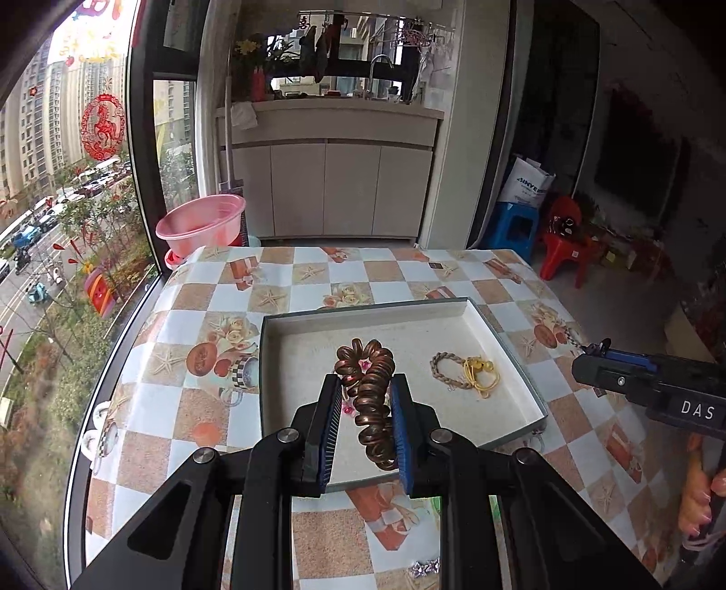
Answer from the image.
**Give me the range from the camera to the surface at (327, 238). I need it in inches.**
64.4in

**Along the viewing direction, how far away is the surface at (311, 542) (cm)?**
17.5cm

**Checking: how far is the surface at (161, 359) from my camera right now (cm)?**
28.2cm

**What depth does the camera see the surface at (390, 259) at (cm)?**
52.1cm

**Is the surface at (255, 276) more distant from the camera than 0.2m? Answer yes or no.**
yes

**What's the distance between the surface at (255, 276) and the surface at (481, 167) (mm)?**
1360mm

